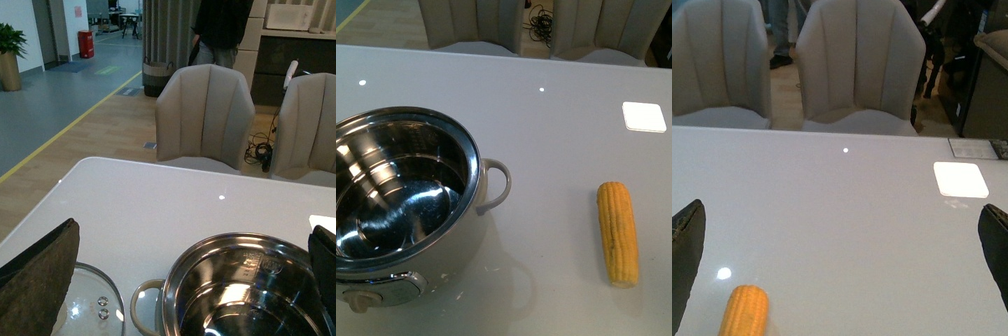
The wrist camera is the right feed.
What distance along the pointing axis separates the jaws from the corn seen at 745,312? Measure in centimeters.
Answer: roughly 14.8 centimeters
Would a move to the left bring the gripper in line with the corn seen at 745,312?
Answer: yes
